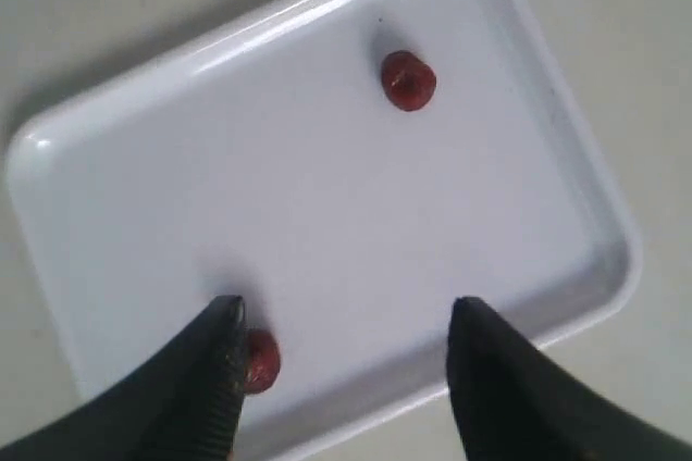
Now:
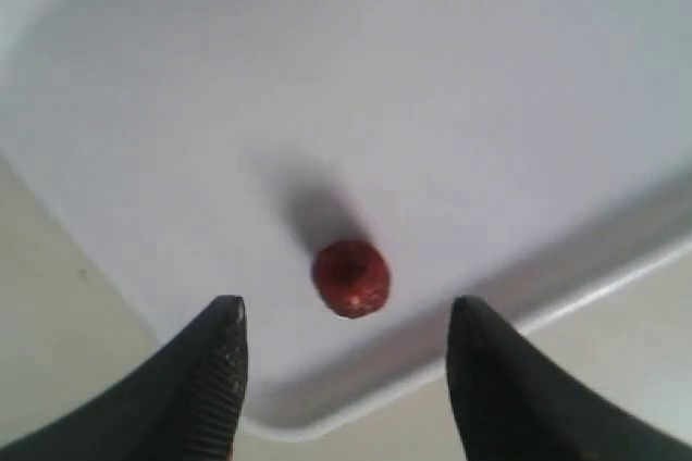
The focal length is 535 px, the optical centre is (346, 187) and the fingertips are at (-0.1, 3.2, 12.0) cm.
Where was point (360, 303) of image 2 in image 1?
[253, 379]
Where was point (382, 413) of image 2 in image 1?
out of view
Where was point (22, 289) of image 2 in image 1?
out of view
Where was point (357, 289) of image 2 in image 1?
[252, 366]
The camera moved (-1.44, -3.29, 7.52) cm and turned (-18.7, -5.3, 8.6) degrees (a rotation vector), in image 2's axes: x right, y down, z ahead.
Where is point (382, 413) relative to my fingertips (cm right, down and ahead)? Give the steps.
In image 1: out of view, so can't triangulate
Depth by eye ~ 21.0 cm
Right of the camera = (x - centre x) * depth / focal length = (382 - 346) * 21.0 / 535 = 1.4 cm
Down from the camera = (y - centre y) * depth / focal length = (413 - 187) * 21.0 / 535 = 8.9 cm
Offset = (right, down, depth) - fingertips = (1.4, 8.9, 21.0) - (-0.1, 3.2, 12.0) = (1.5, 5.7, 9.0) cm
Between the fingers? no
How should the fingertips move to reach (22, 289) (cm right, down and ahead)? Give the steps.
In image 1: out of view, so can't triangulate
Depth by eye ~ 21.8 cm
Right of the camera ~ -13.0 cm
Down from the camera ~ 4.1 cm
Offset = (right, down, depth) - fingertips = (-13.0, 4.1, 21.8) - (-0.1, 3.2, 12.0) = (-12.9, 0.9, 9.8) cm
Between the fingers? no
